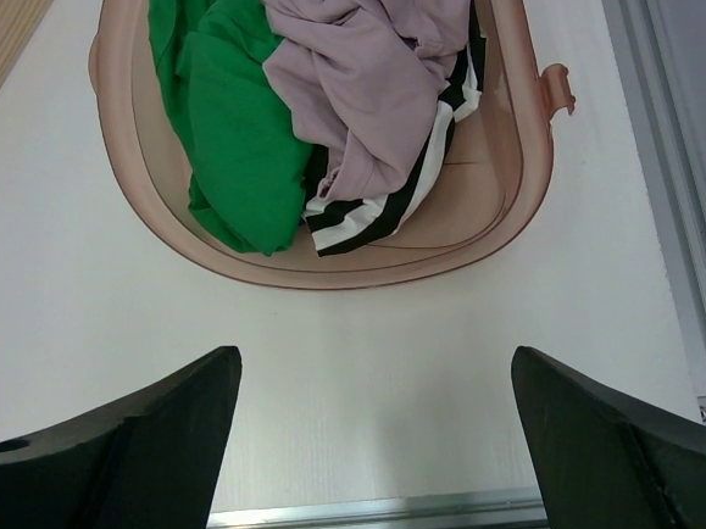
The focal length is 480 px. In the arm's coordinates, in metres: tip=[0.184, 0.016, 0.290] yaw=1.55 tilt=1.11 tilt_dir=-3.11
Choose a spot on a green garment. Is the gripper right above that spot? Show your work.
Green garment: at (211, 43)
Where the gripper would land: (410, 391)
Gap right in the picture ≈ -0.146 m
Gap up in the picture ≈ 0.266 m
Picture right, in the arm's axes = (cos(yaw), sin(yaw)) = (cos(1.55), sin(1.55)) = (0.021, 1.000)
Picture up, in the arm's axes = (-sin(yaw), cos(yaw)) = (-1.000, 0.021)
Move = gap right · picture right + gap up · picture up = -0.146 · (0.021, 1.000) + 0.266 · (-1.000, 0.021) = (-0.269, -0.140) m
New position = tip + move = (0.184, 0.016) + (-0.269, -0.140) = (-0.085, -0.124) m
Length of the move = √((-0.269)² + (-0.140)²) = 0.303 m
Lined up (within 0.02 m)? 0.303 ≥ 0.02, so no
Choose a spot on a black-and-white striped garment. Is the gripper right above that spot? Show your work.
Black-and-white striped garment: at (344, 226)
Where the gripper would land: (410, 391)
Gap right in the picture ≈ -0.048 m
Gap up in the picture ≈ 0.130 m
Picture right, in the arm's axes = (cos(yaw), sin(yaw)) = (cos(1.55), sin(1.55)) = (0.021, 1.000)
Picture up, in the arm's axes = (-sin(yaw), cos(yaw)) = (-1.000, 0.021)
Move = gap right · picture right + gap up · picture up = -0.048 · (0.021, 1.000) + 0.130 · (-1.000, 0.021) = (-0.131, -0.045) m
New position = tip + move = (0.184, 0.016) + (-0.131, -0.045) = (0.053, -0.029) m
Length of the move = √((-0.131)² + (-0.045)²) = 0.139 m
Lined up (within 0.02 m)? 0.139 ≥ 0.02, so no
